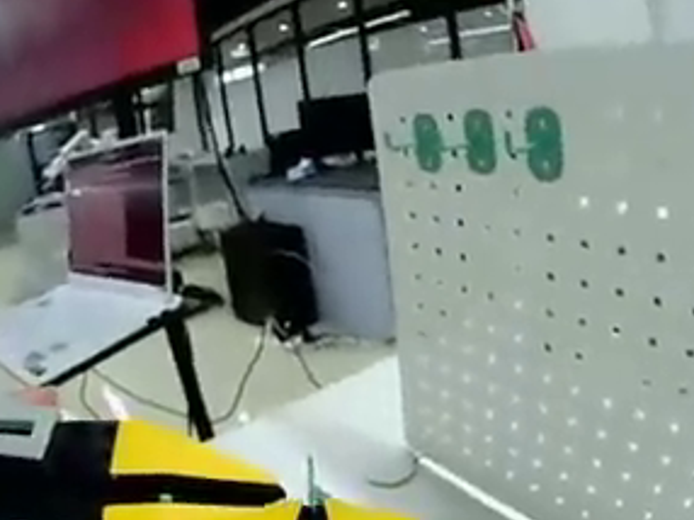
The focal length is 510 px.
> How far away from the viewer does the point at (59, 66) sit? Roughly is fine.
60 centimeters
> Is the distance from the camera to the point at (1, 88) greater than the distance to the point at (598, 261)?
yes
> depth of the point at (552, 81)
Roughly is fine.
27 centimeters
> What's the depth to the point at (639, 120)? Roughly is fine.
24 centimeters
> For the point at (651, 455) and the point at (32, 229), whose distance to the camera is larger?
the point at (32, 229)
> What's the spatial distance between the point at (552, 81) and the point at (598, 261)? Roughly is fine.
11 centimeters
